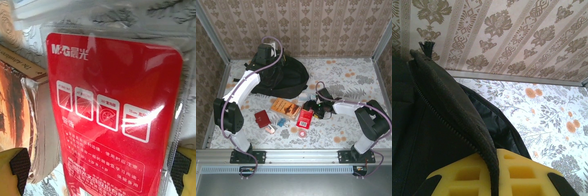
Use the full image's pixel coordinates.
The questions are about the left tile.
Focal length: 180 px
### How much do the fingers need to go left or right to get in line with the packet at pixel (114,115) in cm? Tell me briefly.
From here, 0.7 cm right.

